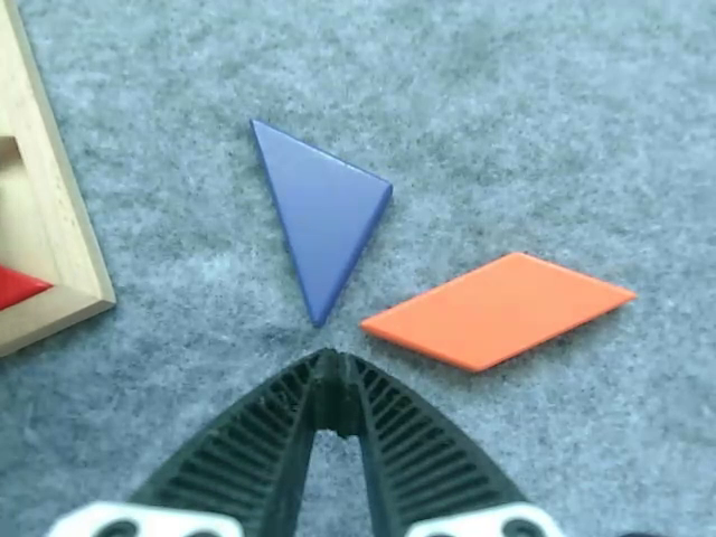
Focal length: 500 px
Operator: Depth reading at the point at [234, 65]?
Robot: 6.4 inches.
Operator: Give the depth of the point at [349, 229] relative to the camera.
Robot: 5.6 inches.
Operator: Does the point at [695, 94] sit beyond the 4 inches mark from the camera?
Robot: Yes.
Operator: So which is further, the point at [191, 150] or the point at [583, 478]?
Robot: The point at [191, 150].
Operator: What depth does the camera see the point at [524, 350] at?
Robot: 5.2 inches.
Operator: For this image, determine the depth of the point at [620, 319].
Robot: 5.6 inches.
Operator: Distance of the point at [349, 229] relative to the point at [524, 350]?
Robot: 2.3 inches.
